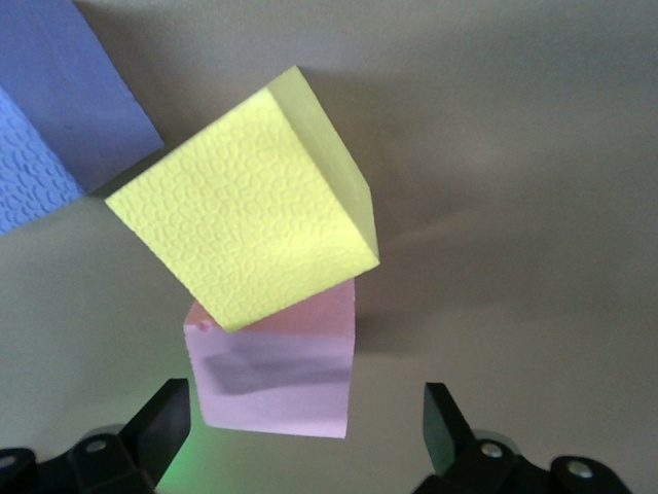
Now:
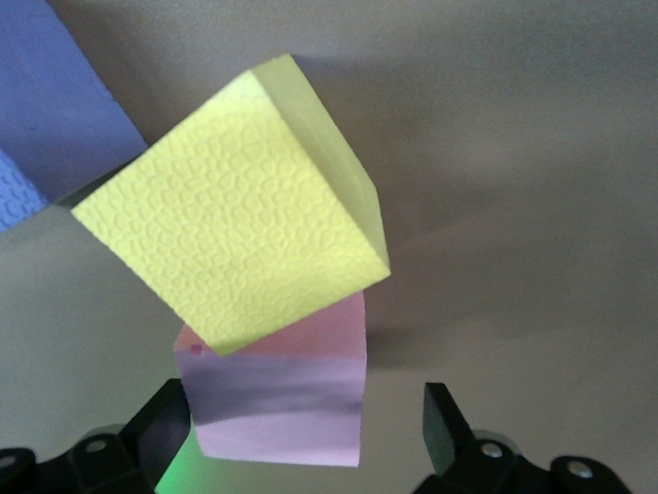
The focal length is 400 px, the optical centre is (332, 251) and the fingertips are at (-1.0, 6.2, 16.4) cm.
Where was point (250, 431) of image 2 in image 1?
[249, 403]
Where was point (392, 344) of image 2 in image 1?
[380, 328]
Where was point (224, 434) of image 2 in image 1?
[226, 405]
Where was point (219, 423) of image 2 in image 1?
[222, 395]
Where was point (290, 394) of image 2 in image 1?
[286, 369]
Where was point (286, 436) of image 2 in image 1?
[281, 408]
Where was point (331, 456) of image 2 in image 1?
[320, 427]
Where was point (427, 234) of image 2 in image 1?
[415, 229]
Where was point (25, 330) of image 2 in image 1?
[39, 311]
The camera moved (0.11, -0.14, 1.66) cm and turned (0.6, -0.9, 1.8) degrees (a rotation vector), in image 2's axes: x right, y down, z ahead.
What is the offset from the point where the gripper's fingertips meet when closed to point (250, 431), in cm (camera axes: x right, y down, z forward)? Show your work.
Same point in image 1: (249, 403)
Lens distortion: small
Without the rotation = (249, 403) rotated by (-0.6, 0.9, -1.8) degrees = (260, 410)
Disparity in y = 410 - 431 = -21 px
Pixels from centre = 410 - 251 = 159 px
Depth = (focal length × move down - pixels from centre × move ahead) / disparity = (400 × (-0.14) - 159 × 1.66) / (-21) = (-56 - 263.94) / (-21) = -319.94 / (-21) = 15.2 cm
Right of the camera = (x - centre x) × depth / focal length = (250 - 332) × 15.2 / 400 = -3.1 cm
Down from the camera = (y - centre y) × depth / focal length = (431 - 251) × 15.2 / 400 = 6.8 cm
Offset = (right, down, depth) - fingertips = (-3.1, 6.8, 15.2) - (-1.0, 6.2, 16.4) = (-2.1, 0.6, -1.2) cm
If I closed now, would that point be between the fingertips? maybe
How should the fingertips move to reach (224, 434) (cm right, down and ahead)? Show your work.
Same point in image 1: (226, 405)
Lens distortion: small
Without the rotation = (226, 405) rotated by (-0.6, 0.9, -1.8) degrees = (237, 412)
Disparity in y = 412 - 434 = -22 px
Pixels from centre = 412 - 251 = 161 px
Depth = (focal length × move down - pixels from centre × move ahead) / disparity = (400 × (-0.14) - 161 × 1.66) / (-22) = (-56 - 267.26) / (-22) = -323.26 / (-22) = 14.7 cm
Right of the camera = (x - centre x) × depth / focal length = (224 - 332) × 14.7 / 400 = -4.0 cm
Down from the camera = (y - centre y) × depth / focal length = (434 - 251) × 14.7 / 400 = 6.7 cm
Offset = (right, down, depth) - fingertips = (-4.0, 6.7, 14.7) - (-1.0, 6.2, 16.4) = (-3.0, 0.5, -1.7) cm
If I closed now, would that point be between the fingertips? maybe
